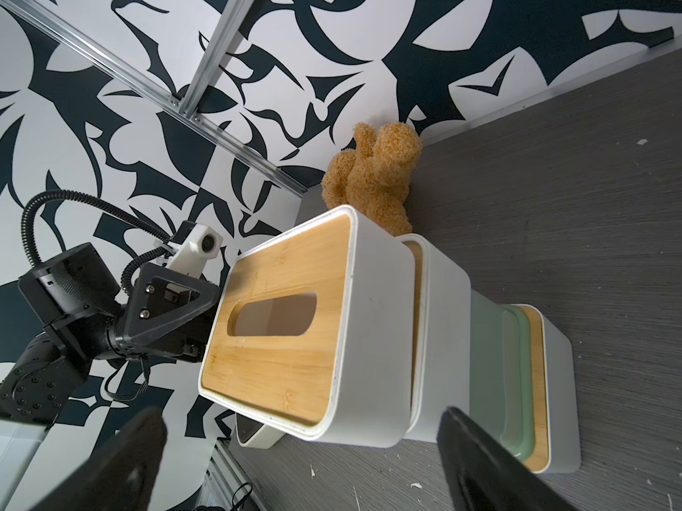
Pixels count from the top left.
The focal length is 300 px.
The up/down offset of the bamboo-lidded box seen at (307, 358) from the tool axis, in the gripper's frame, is 32 millimeters down.
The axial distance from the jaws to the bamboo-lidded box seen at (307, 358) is 57 millimeters.
